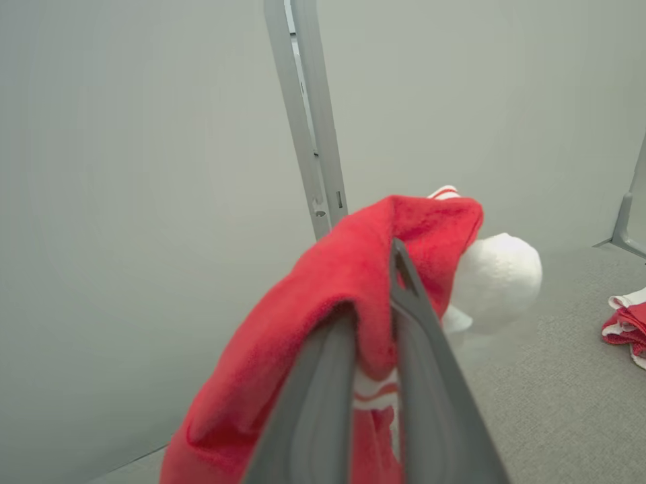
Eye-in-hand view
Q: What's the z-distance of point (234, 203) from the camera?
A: 57.8 centimeters
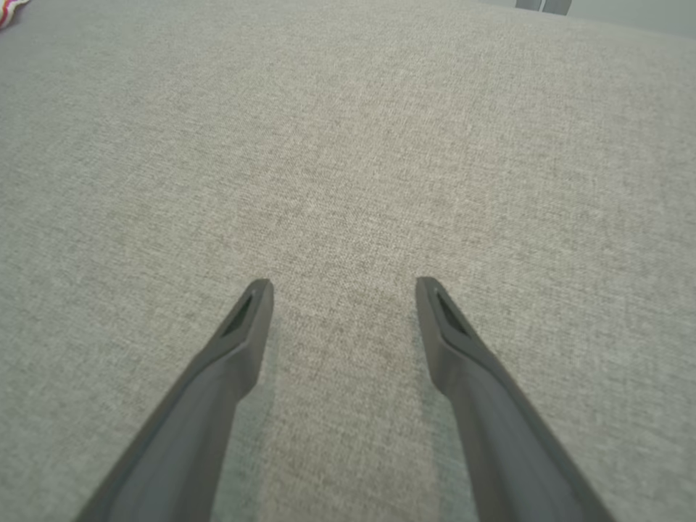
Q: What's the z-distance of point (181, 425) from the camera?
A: 6.2 centimeters
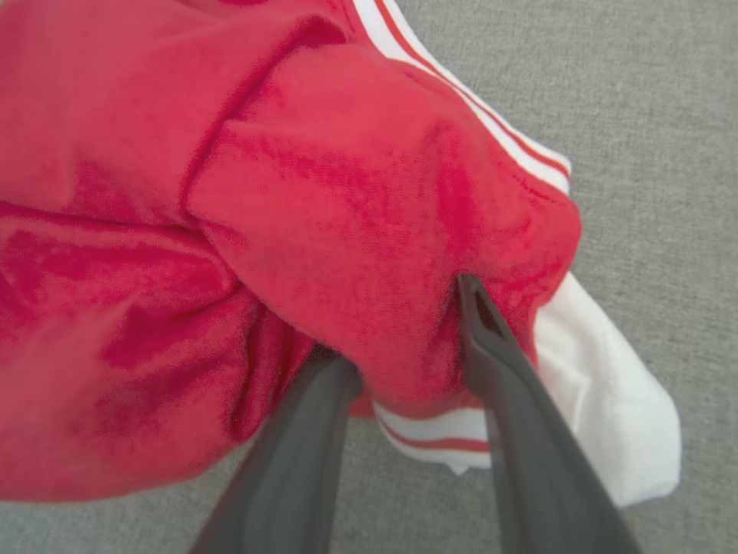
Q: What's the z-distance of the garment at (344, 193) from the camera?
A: 8.2 centimeters
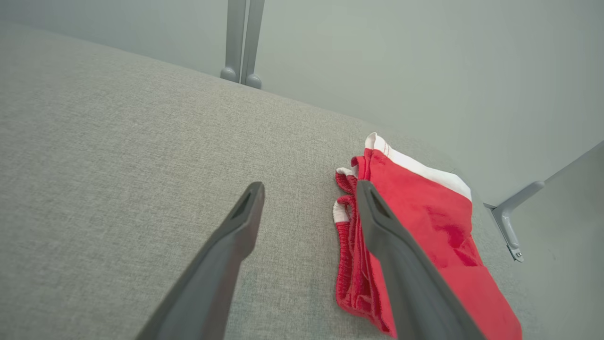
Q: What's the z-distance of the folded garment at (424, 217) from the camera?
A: 19.4 centimeters
